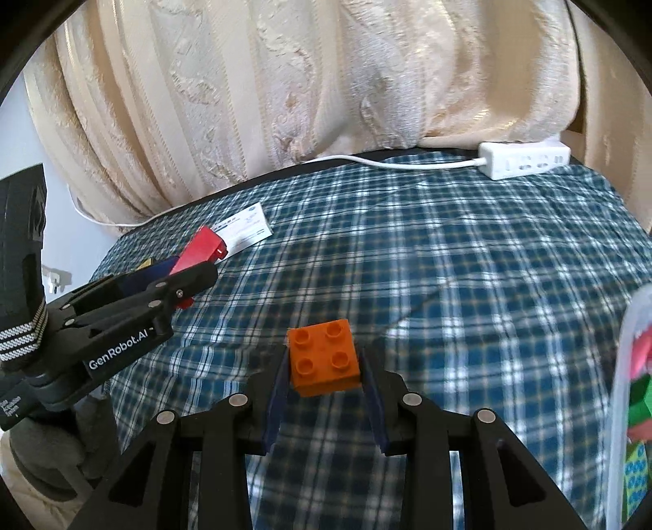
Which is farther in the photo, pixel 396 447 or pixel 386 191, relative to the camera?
pixel 386 191

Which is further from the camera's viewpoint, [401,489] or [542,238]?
[542,238]

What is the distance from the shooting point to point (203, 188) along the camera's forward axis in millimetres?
461

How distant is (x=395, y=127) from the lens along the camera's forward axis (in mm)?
292

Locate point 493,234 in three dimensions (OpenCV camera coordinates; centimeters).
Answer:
(15.4, -4.9, 19.4)

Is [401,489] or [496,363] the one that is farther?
[496,363]

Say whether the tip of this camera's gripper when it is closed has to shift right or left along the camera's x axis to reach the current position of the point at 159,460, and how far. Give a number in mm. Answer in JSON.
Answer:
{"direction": "left", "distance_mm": 47}

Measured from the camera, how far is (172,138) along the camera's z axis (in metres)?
0.353

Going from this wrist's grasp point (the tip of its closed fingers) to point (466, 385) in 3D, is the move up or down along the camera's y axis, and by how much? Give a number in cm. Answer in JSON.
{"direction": "down", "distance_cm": 2.3}

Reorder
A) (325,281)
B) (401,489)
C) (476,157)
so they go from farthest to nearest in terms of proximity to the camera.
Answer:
(476,157)
(325,281)
(401,489)

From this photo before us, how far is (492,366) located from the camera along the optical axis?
0.126 m

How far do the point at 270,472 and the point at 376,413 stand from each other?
0.322ft

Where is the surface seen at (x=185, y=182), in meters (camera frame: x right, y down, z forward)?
(-0.308, -0.226, 0.447)

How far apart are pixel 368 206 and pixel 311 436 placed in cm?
23.4

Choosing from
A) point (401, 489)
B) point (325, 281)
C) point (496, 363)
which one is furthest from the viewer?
point (325, 281)

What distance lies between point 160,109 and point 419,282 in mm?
501

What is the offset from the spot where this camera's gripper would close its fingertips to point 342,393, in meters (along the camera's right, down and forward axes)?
(0.008, 0.030, 0.018)

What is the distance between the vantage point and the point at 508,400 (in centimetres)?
10.9

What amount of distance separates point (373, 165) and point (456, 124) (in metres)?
0.141

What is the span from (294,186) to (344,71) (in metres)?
0.191

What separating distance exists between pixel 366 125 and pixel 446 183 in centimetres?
14.8

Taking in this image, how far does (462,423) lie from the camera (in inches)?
2.60

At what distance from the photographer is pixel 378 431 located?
7.3 centimetres

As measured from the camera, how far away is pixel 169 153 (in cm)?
38.2

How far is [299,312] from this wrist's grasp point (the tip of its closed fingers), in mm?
75

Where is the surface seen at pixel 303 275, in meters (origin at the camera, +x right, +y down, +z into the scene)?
(-0.022, -0.010, 0.226)

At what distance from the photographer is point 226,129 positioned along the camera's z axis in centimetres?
35.2
